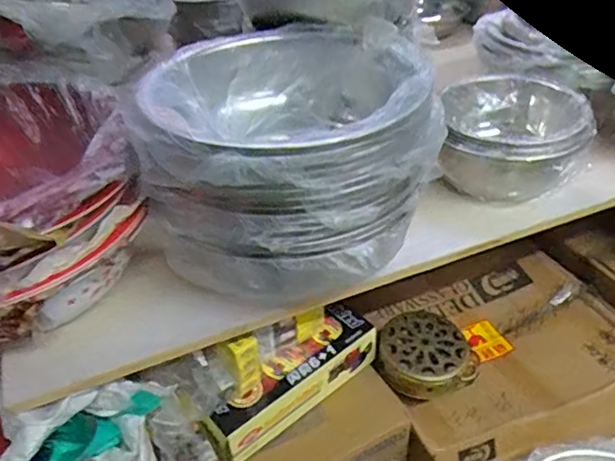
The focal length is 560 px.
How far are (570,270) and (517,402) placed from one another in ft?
1.138

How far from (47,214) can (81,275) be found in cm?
8.5

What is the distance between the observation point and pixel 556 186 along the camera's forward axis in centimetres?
91.7

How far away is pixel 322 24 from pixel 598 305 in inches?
29.67

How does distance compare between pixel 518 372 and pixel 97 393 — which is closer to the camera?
pixel 97 393

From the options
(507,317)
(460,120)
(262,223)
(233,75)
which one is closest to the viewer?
(262,223)

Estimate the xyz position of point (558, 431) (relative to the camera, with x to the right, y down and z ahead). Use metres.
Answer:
(0.427, 0.342, 0.959)

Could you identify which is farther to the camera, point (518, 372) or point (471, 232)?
point (518, 372)

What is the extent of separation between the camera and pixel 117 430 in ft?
2.329

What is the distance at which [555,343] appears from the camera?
1.071 metres

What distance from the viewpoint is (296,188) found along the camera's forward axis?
23.44 inches

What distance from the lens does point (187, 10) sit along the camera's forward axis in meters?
1.617

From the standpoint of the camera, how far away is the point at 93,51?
3.106ft

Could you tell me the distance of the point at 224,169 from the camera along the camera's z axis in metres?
0.585

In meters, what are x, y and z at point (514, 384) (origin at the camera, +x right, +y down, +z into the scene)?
(0.369, 0.274, 1.003)

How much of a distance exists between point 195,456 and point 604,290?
849mm

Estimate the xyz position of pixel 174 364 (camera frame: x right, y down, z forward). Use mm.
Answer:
(-173, 174, 731)

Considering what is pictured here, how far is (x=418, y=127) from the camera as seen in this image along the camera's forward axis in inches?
25.57

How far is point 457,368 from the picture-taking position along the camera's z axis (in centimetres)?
88.7

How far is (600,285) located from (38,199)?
1.030 meters

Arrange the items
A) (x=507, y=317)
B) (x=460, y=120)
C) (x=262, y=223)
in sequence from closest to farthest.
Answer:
(x=262, y=223), (x=460, y=120), (x=507, y=317)

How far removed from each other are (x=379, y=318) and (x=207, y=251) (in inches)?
21.16

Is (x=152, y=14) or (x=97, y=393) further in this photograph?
(x=152, y=14)
